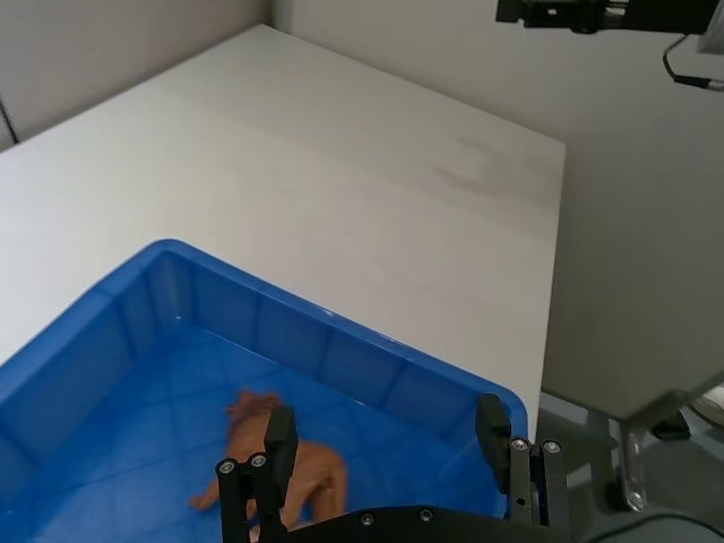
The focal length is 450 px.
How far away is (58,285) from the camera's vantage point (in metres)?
0.310

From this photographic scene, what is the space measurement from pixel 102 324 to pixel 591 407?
1.028 metres

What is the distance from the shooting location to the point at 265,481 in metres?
0.150

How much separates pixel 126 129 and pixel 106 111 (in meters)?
0.037

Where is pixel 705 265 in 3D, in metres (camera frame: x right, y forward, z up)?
(0.527, 0.682, -0.001)

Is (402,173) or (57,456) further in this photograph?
(402,173)

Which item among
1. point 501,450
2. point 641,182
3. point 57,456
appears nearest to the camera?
point 501,450

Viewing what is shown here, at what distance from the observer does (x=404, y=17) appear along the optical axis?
62.4 centimetres

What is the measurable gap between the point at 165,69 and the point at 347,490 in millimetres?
525

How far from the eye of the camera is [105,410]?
257 millimetres

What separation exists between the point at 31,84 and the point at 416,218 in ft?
1.219

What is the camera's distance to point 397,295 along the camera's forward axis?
1.219 ft

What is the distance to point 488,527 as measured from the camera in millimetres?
121

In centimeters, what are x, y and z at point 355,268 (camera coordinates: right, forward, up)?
(-0.7, 38.3, -0.3)

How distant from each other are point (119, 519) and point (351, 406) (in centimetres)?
13.9

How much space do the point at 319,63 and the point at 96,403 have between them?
1.771 feet

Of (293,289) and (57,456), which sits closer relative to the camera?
(57,456)

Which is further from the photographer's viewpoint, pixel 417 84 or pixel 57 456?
pixel 417 84

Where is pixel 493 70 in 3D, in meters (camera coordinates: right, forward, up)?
(0.184, 0.628, 0.275)

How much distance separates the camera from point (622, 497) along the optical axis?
86.6cm

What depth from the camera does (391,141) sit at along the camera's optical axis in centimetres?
53.7

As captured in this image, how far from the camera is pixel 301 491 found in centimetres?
23.8

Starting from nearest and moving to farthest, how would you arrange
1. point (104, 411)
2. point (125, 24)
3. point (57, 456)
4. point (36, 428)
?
point (36, 428) < point (57, 456) < point (104, 411) < point (125, 24)
